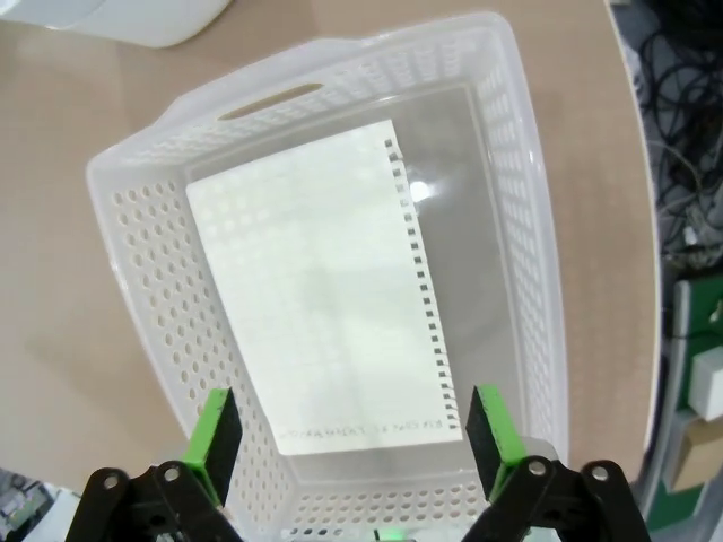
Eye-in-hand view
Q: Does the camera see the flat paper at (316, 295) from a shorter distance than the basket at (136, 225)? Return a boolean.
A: false
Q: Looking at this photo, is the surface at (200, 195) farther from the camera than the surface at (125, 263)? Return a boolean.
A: true
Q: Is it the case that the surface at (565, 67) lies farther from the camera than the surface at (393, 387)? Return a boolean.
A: false
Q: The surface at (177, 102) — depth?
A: 15.6 cm
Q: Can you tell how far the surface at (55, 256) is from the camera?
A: 29.5 cm
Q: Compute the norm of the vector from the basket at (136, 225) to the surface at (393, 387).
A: 18.9 cm
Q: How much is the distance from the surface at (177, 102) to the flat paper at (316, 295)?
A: 14.1 cm
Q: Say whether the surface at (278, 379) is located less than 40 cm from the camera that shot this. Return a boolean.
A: true
